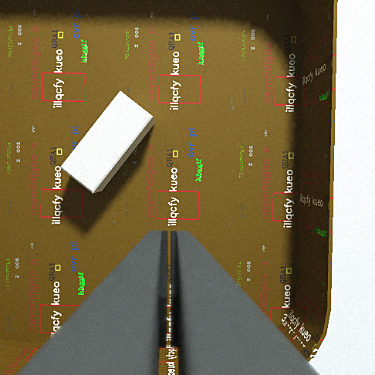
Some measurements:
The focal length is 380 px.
Query: If I'm looking through this camera, how far away is the block near 108,143?
Result: 241 mm or so.
Query: Kindly provide the distance between the surface at 29,262 and the block near 108,143.
Result: roughly 109 mm
Query: How far apart are the bin near 193,170 and the surface at 317,201 in real space, point to point?
Result: I'd say 86 mm.
